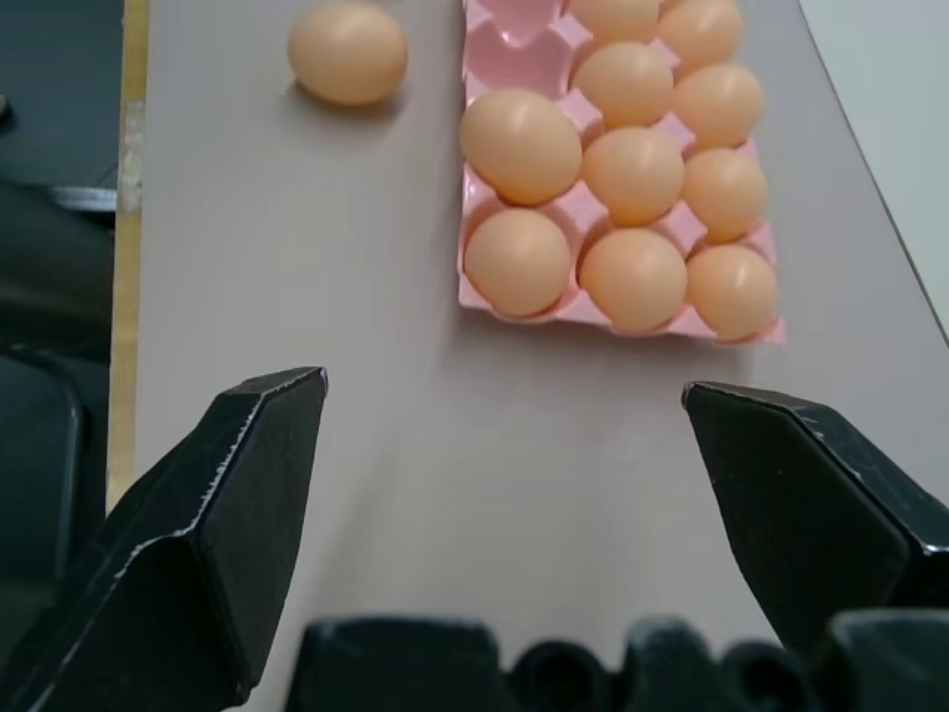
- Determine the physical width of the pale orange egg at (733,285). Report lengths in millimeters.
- 38 millimeters
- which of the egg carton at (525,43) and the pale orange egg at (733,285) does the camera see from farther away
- The egg carton
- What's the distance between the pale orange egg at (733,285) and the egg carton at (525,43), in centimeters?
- 14.2 centimeters
